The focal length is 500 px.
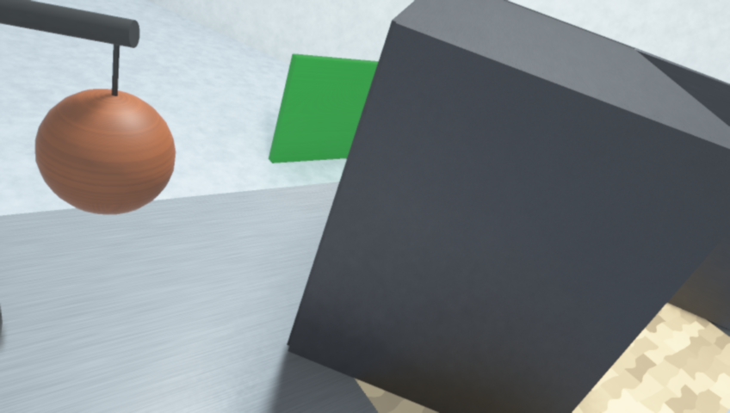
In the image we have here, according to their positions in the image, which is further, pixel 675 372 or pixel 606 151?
pixel 675 372

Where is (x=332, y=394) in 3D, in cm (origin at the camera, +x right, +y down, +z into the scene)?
(-2.8, 16.3, 43.1)

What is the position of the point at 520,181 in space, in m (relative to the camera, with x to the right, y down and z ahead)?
(0.102, -0.017, 0.328)

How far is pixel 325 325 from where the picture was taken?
0.43 metres

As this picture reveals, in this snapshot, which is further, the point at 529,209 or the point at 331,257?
the point at 331,257

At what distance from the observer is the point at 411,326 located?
0.41 metres

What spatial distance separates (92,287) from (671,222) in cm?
46.4

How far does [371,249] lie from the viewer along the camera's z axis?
14.97 inches

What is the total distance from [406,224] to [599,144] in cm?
13.8

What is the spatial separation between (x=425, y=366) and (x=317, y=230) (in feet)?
0.82

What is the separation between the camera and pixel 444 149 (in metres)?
0.33

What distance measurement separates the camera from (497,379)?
1.360 feet

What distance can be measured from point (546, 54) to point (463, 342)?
0.23m

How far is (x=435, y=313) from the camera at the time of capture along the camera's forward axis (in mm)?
396

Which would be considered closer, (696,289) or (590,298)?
(590,298)

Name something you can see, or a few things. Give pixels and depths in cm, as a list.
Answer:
- ball (105, 151): 23.6 cm

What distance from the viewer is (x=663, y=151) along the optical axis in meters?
0.30

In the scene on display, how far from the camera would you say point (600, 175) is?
0.32 meters
